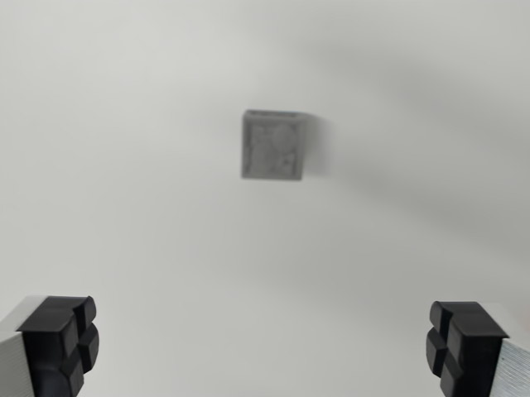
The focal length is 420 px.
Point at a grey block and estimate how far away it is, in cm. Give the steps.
Location: (273, 134)
Edges: (243, 143), (303, 147)
Size in the image = √((303 - 243)² + (147 - 143)²) = 60 px
Actual size ≈ 5.2 cm
Depth = focal length × actual size / size in the image = 420 × 5.2 / 60 = 36.4 cm
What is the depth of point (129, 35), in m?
0.384
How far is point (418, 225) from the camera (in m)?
0.428
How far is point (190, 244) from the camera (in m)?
0.438
